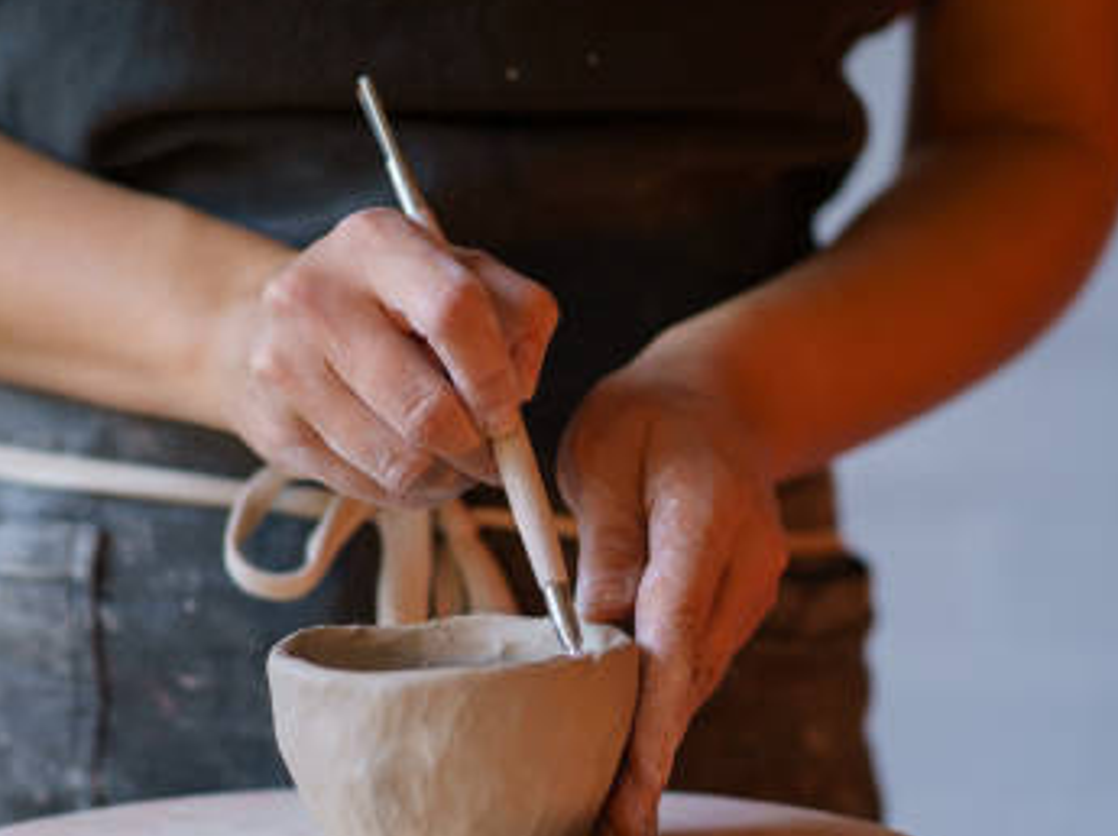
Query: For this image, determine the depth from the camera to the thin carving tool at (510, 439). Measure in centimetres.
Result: 100.1 centimetres
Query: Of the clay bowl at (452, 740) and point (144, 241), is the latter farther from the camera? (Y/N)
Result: Y
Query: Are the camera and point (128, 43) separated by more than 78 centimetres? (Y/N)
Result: Y
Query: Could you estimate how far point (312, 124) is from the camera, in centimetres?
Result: 117.3 centimetres
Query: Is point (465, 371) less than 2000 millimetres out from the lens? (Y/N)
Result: Y
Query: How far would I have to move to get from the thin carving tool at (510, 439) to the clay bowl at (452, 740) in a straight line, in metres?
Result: 0.104 metres
